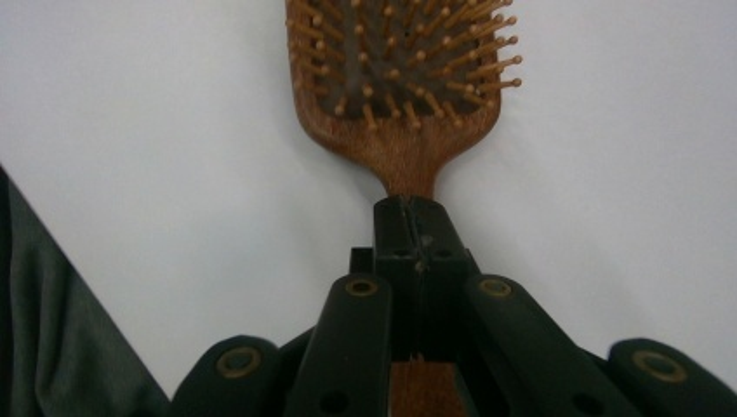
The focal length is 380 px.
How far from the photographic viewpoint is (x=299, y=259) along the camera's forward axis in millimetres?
147

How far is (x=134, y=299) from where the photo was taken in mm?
138

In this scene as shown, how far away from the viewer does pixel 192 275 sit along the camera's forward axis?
0.465 feet

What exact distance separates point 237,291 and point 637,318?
168mm

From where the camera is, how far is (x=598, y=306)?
0.160 m

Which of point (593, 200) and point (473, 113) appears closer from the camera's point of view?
point (473, 113)

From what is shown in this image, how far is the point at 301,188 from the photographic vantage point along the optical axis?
5.92 inches

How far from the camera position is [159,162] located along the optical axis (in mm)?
145

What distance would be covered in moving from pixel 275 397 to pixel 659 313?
0.590 feet

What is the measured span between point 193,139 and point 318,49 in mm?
63

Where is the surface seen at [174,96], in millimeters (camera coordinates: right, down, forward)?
(-76, -44, 148)

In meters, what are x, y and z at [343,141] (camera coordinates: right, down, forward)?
(-0.009, -0.024, 0.138)

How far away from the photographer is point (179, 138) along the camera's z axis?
5.77 inches

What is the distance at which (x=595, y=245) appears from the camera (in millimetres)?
164

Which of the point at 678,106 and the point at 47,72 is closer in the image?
the point at 47,72

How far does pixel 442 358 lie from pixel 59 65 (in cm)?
17.2

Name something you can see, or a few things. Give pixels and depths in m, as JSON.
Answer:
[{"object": "wooden paddle hairbrush", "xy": [400, 79], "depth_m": 0.134}]

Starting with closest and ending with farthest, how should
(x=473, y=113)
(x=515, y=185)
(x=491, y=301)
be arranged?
(x=491, y=301) → (x=473, y=113) → (x=515, y=185)
